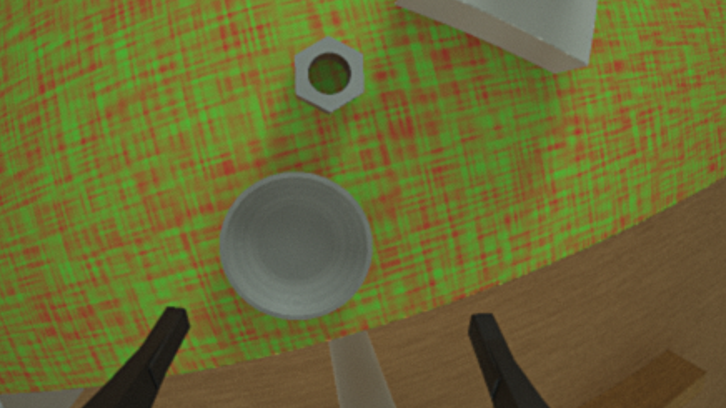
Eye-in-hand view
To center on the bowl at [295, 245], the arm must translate left.
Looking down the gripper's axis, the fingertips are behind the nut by 12.1 cm.
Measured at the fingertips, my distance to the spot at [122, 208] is 17.1 cm.
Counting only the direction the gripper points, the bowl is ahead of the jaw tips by 10.3 cm.
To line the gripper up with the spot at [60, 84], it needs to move 18.8 cm to the left.
